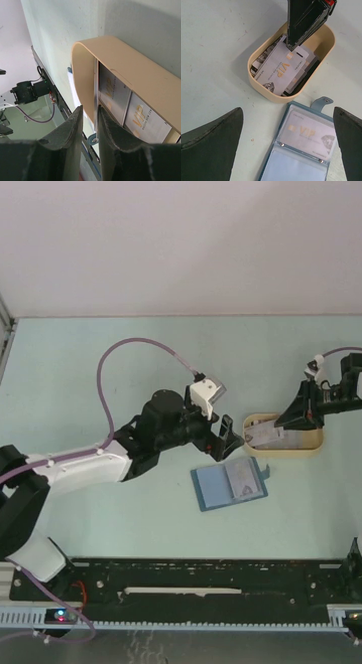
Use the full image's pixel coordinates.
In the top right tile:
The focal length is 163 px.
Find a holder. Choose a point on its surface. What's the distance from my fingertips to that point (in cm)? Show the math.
Where the fingertips would meet: pixel (288, 110), depth ≈ 14.9 cm
Holder: pixel (287, 111), depth ≈ 28.1 cm
Forward = object depth - fingertip depth = 28.1 - 14.9 = 13.2 cm
Right of the fingertips ≈ -0.3 cm
Down from the fingertips ≈ 1.7 cm
Total distance = √(forward² + right² + down²) = √(13.2² + (-0.3)² + 1.7²) = 13.3 cm
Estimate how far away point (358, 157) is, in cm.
9.6
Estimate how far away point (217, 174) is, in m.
0.095
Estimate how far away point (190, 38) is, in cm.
29.6
